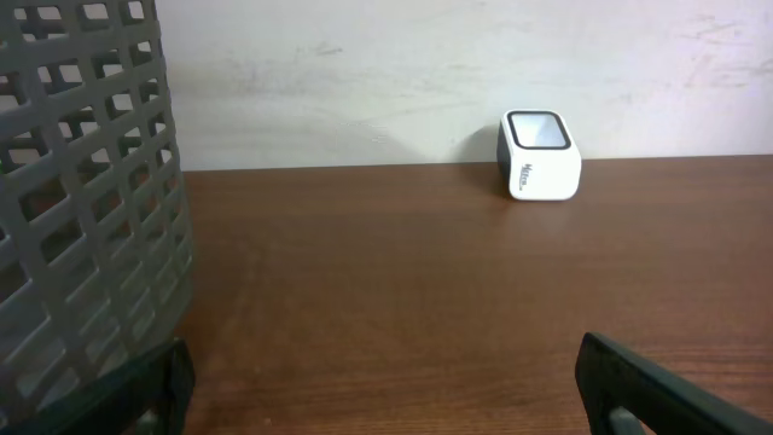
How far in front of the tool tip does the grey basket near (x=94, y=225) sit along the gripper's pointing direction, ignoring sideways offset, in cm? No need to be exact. 12 centimeters
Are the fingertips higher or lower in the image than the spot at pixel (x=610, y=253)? lower
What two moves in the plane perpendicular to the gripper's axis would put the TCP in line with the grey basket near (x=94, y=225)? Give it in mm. 160 millimeters to the left, 25 millimeters down
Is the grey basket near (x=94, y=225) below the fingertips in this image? no
